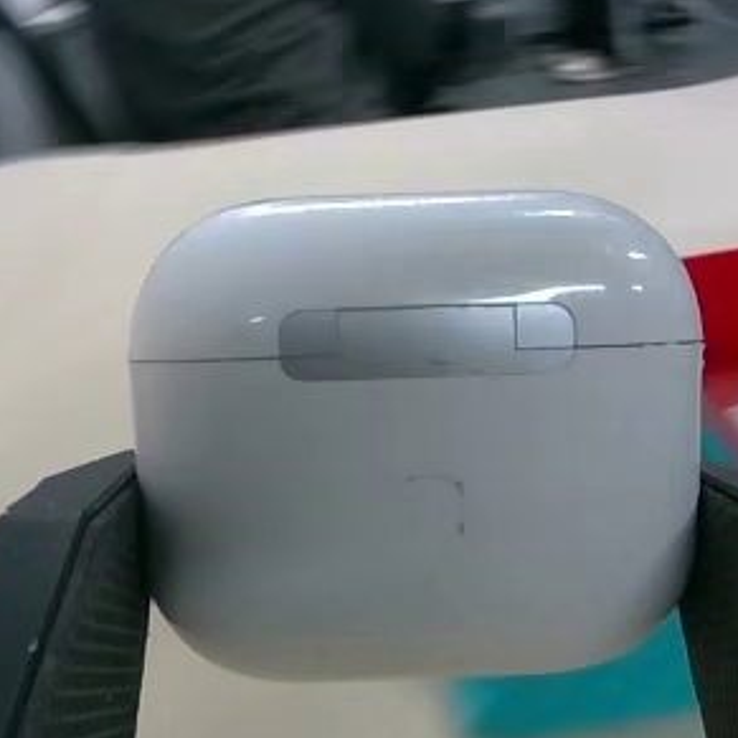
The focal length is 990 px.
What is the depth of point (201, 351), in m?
0.089
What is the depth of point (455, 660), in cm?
9.3
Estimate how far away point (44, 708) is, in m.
0.065
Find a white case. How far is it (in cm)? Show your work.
Pixel: (419, 407)
Edges: (135, 445), (697, 425)
Size in the image = sqrt((697 - 135)^2 + (445 - 425)^2) = 562 px
Physical size ≈ 5.2 cm
Distance = focal length * physical size / size in the image = 990 * 5.2 / 562 = 9.2 cm
